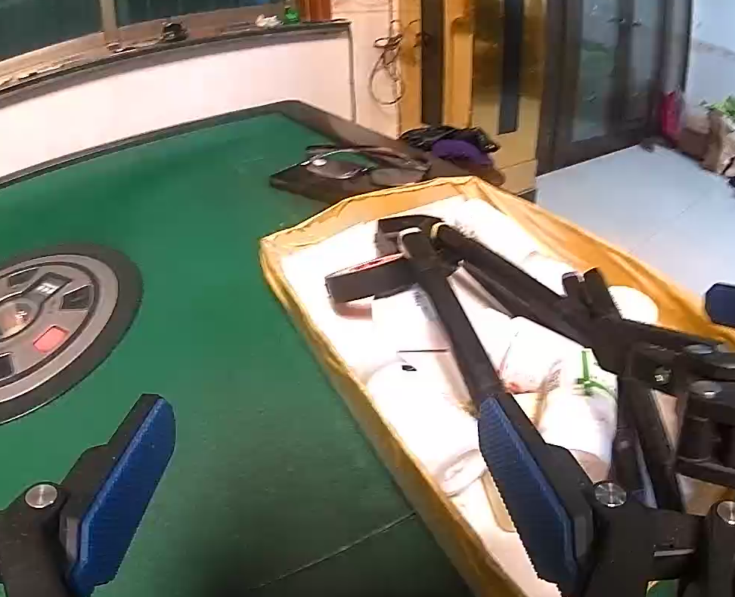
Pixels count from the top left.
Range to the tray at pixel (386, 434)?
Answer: 17.3cm.
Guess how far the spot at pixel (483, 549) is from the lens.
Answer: 12.7cm.
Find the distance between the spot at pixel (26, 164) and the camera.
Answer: 102.4cm.
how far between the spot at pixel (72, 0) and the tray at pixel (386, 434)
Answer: 151.4cm.
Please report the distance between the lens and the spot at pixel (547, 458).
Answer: 8.4cm.
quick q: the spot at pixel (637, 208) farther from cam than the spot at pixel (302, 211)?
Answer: Yes.
